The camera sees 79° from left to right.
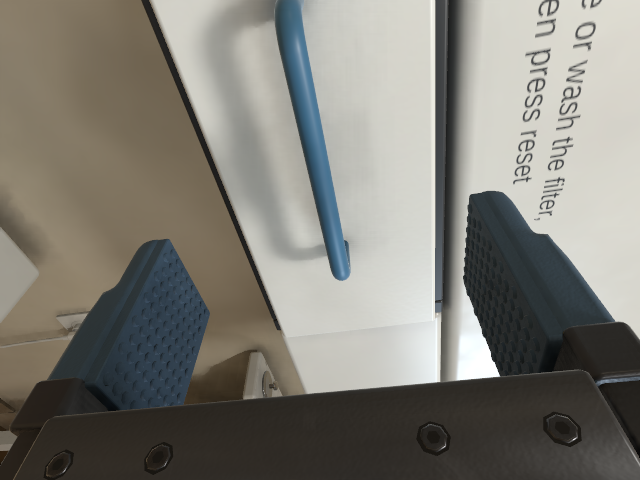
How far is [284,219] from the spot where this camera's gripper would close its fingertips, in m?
0.10

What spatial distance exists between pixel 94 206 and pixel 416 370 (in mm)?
579

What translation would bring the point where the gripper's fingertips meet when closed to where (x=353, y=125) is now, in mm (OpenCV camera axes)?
(15, -63, 56)

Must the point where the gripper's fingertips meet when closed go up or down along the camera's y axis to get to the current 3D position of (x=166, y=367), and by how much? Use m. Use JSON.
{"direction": "down", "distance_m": 0.030}

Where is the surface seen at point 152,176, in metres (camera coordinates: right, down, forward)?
(-0.263, -0.100, 0.609)

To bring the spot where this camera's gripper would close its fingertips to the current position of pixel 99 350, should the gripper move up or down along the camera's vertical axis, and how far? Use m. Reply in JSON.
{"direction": "down", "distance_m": 0.019}

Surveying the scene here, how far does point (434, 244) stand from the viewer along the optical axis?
236 mm

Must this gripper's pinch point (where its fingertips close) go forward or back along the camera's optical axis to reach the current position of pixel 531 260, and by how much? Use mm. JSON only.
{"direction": "back", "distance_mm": 43}

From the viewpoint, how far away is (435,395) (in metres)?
0.06

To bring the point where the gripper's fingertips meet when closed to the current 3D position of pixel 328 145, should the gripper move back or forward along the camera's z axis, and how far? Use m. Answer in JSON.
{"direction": "forward", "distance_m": 0.063}

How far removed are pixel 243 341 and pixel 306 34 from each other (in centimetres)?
80.1

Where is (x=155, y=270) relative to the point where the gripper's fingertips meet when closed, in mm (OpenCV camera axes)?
(-50, 2, -16)

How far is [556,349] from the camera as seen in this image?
0.247 ft

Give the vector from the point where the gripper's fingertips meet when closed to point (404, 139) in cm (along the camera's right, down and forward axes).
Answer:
(4.1, -5.7, 6.1)

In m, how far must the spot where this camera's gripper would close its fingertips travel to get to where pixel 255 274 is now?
0.15

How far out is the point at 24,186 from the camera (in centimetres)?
62.2

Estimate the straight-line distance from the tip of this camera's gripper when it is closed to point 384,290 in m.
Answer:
0.14

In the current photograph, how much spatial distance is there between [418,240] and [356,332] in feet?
0.36

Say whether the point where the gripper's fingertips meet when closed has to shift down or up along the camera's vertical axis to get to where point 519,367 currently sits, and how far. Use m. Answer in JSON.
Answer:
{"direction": "down", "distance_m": 0.023}

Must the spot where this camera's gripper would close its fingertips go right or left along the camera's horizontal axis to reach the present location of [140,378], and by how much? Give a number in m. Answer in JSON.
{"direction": "left", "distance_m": 0.048}
